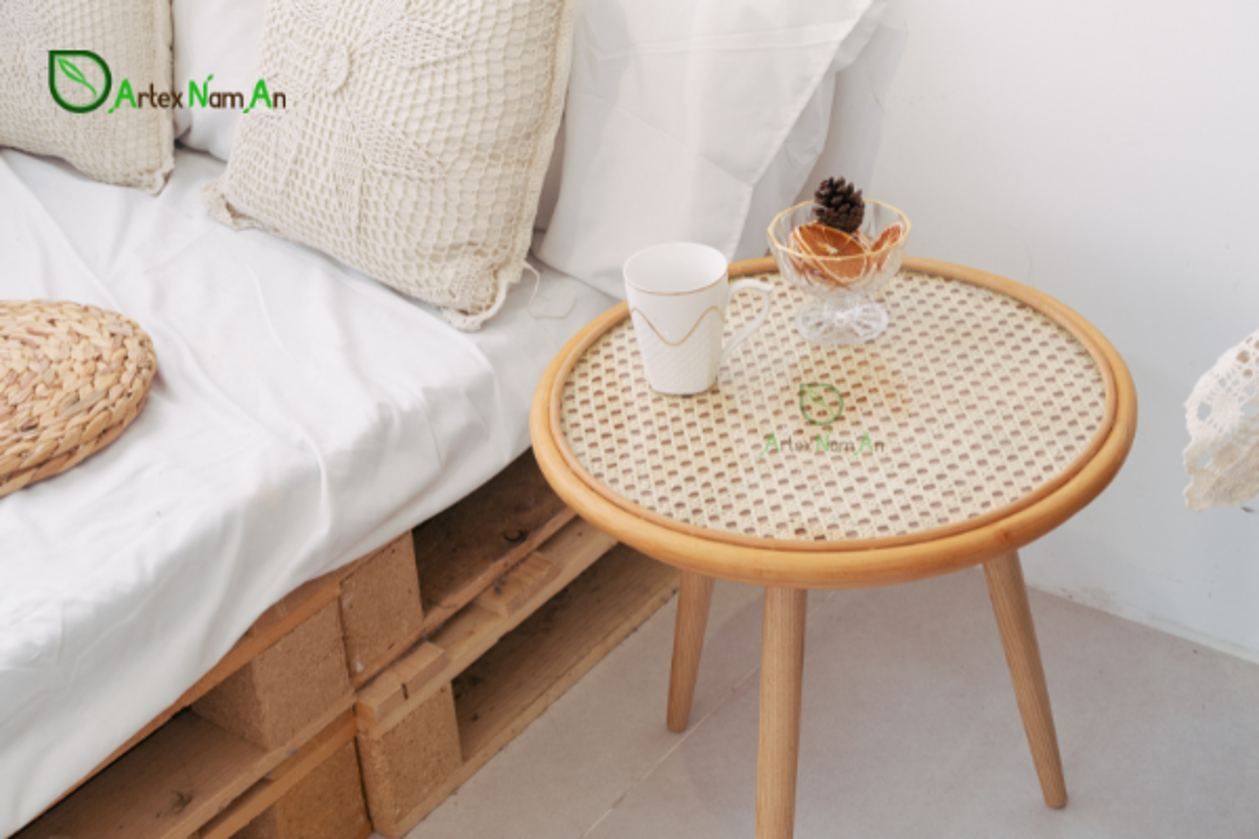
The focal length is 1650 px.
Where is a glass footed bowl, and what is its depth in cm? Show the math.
Pixel: (840, 271)
Edges: (827, 342), (865, 200)
Apparent size = √((865 - 827)² + (342 - 200)²) = 147 px
Real size ≈ 10.9 cm
Distance from the camera = focal length · real size / apparent size = 1650 · 10.9 / 147 = 122.3 cm
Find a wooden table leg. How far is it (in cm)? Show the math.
Pixel: (1027, 670)
Edges: (999, 556), (1058, 806)
Apparent size = √((1058 - 999)² + (806 - 556)²) = 257 px
Real size ≈ 19.5 cm
Distance from the camera = focal length · real size / apparent size = 1650 · 19.5 / 257 = 125.2 cm
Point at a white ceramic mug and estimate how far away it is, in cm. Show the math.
Pixel: (685, 313)
Edges: (680, 242), (689, 393)
Apparent size = √((689 - 680)² + (393 - 242)²) = 151 px
Real size ≈ 10.5 cm
Distance from the camera = focal length · real size / apparent size = 1650 · 10.5 / 151 = 114.7 cm
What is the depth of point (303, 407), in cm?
126.0
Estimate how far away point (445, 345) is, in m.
1.330
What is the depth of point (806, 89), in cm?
135.2
